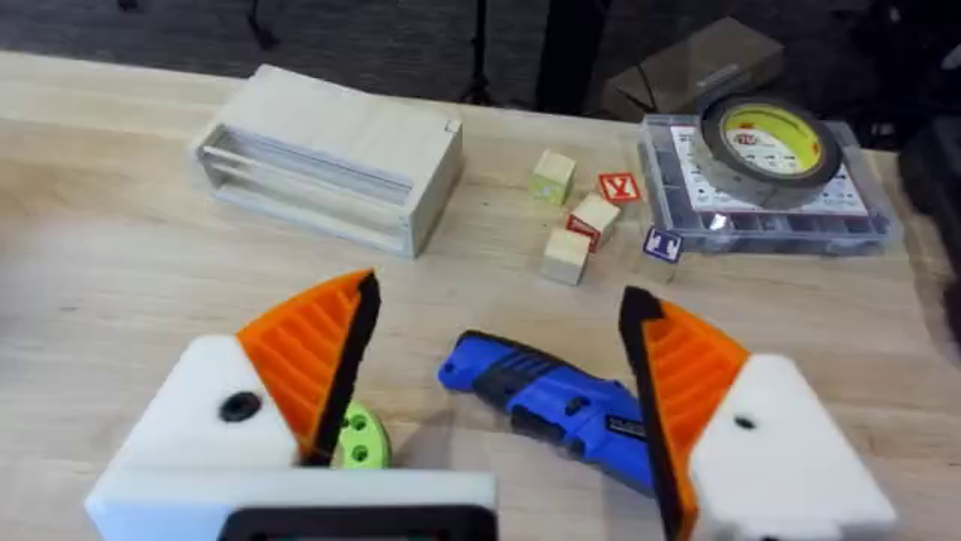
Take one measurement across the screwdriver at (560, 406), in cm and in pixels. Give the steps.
True size ≈ 5.2 cm
Opposite edges: (544, 441), (579, 369)
Size in the image = √((579 - 544)² + (441 - 369)²) = 80 px
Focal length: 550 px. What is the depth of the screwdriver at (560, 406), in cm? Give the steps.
Distance from the camera = focal length · true size / size in the image = 550 · 5.2 / 80 = 35.8 cm
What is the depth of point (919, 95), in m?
1.665
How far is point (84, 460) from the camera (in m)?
0.340
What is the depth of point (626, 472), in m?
0.326
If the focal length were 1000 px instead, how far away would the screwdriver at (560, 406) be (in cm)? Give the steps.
Distance from the camera = focal length · true size / size in the image = 1000 · 5.2 / 80 = 65.0 cm
